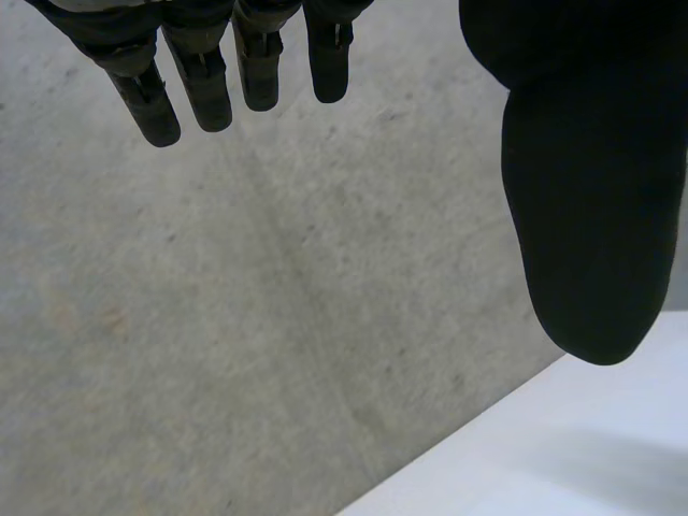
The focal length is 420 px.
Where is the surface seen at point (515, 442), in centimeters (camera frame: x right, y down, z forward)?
(25.3, 26.9, 62.3)

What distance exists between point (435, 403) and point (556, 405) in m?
0.192

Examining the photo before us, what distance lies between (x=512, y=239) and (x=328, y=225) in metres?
0.388

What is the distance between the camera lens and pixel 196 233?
0.648m

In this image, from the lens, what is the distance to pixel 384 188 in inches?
30.30

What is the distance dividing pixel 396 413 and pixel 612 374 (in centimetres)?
35.6

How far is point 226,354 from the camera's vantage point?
635 millimetres

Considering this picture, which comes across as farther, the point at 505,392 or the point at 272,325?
the point at 505,392

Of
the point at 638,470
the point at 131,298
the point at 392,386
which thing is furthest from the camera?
the point at 392,386

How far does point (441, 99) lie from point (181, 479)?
0.804 metres

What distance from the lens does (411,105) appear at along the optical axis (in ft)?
2.684

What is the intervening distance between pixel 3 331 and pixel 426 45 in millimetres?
865

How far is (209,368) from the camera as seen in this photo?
62.3 centimetres

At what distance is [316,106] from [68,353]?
1.792 ft

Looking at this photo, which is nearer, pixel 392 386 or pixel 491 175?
pixel 392 386

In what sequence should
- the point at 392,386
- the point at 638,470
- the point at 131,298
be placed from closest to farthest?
1. the point at 638,470
2. the point at 131,298
3. the point at 392,386

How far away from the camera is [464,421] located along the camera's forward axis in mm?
750

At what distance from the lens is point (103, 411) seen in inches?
22.45

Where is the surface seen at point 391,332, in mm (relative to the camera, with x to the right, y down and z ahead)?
(81, 123, 731)

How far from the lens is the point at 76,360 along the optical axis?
0.569 meters

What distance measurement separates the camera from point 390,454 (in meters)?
0.697

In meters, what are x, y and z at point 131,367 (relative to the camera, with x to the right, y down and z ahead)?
(-0.300, 0.149, 0.590)

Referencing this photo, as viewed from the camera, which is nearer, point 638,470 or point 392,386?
point 638,470
